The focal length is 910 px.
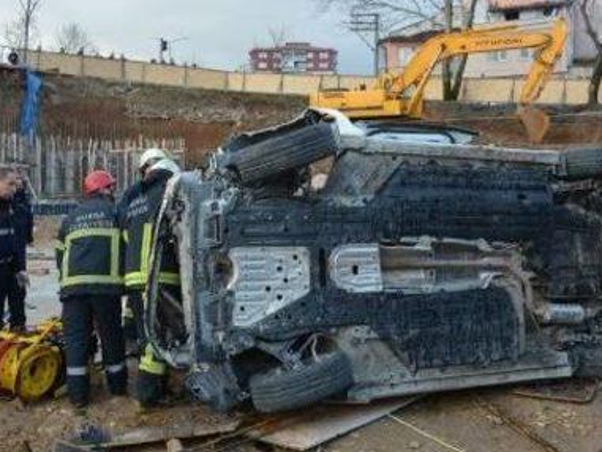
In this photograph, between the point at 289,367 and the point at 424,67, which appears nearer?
the point at 289,367

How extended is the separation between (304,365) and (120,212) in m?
1.88

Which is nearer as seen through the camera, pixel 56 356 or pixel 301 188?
pixel 301 188

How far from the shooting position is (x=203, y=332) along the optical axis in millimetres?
4969

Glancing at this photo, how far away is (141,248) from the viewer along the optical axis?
19.1 feet

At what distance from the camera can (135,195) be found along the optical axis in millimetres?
6064

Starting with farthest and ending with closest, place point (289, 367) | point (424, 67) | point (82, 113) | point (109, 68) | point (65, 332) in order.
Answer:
point (109, 68)
point (82, 113)
point (424, 67)
point (65, 332)
point (289, 367)

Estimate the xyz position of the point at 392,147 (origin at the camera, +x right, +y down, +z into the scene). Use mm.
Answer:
(523, -448, 5208)

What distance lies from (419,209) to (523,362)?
3.74ft

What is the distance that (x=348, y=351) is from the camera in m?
5.07

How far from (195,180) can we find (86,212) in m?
1.22

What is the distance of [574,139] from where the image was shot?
2750cm

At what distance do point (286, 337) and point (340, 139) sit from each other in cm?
113

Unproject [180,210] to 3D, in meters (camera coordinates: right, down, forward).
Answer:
(-0.69, -0.09, 5.22)

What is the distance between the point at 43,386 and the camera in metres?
6.18

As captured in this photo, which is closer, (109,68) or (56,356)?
(56,356)

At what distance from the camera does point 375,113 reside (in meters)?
18.0

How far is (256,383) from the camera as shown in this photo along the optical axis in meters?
4.91

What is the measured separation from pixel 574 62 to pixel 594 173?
164 ft

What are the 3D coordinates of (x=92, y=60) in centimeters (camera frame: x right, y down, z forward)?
(-968, -766, 4158)

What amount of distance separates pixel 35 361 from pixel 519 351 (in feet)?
10.3

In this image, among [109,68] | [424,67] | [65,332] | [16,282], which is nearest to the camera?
[65,332]

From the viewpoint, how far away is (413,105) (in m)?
18.6
